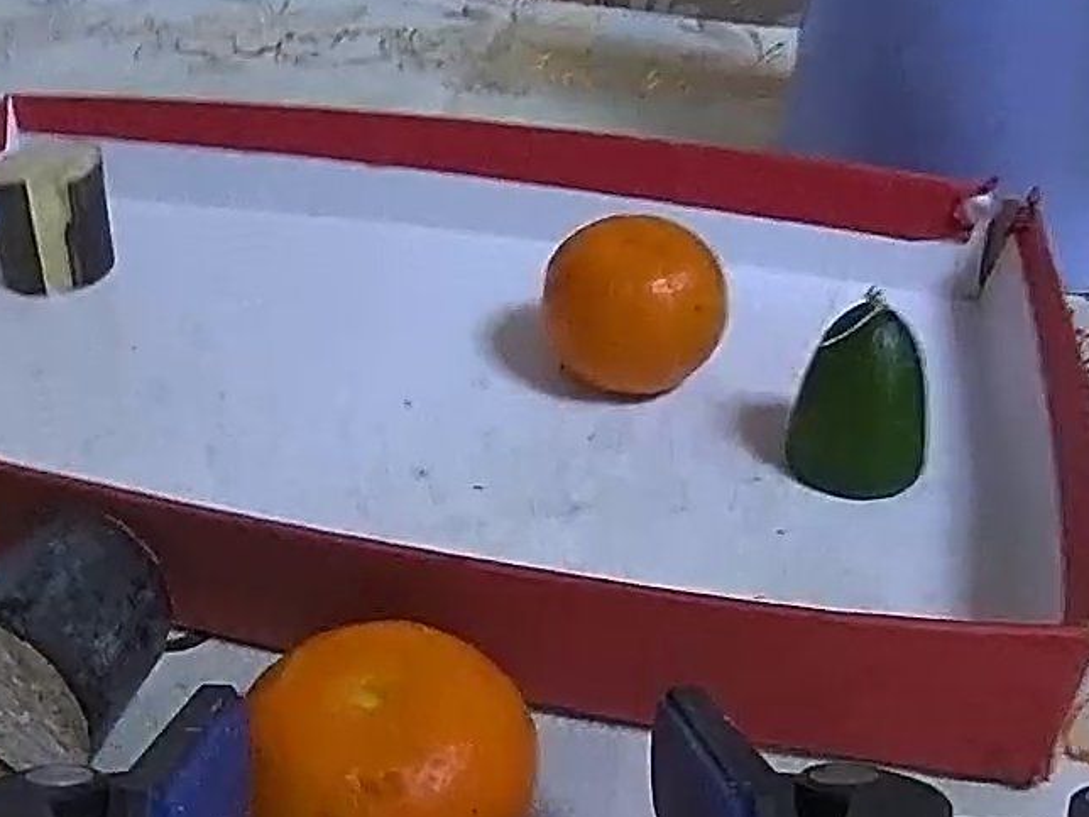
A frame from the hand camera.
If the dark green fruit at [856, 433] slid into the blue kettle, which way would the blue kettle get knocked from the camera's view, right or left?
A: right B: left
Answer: A: right
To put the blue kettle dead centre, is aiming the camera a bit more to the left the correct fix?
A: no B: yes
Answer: A: no
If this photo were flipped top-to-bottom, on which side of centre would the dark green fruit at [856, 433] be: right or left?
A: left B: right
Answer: B: right
